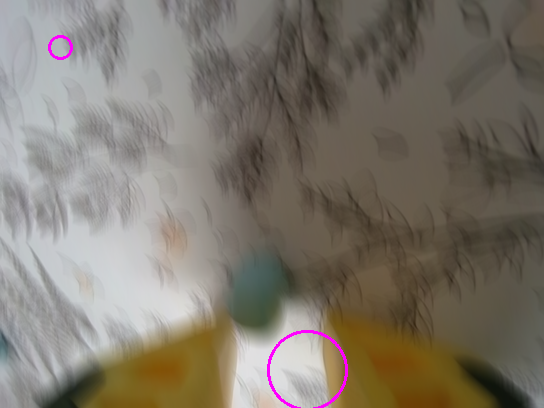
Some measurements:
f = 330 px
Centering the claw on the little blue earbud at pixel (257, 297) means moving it 6 mm to the left and 14 mm up.
